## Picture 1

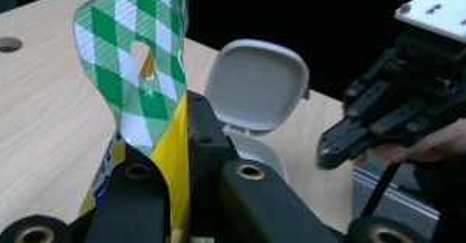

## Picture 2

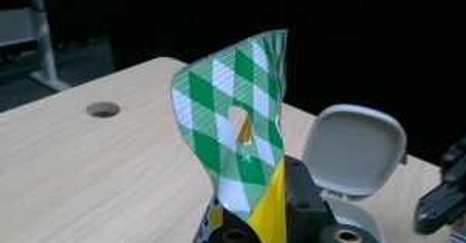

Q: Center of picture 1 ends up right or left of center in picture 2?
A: right
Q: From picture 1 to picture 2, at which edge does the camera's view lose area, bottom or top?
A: bottom
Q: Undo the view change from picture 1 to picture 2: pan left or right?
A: right
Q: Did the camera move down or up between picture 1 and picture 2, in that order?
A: up
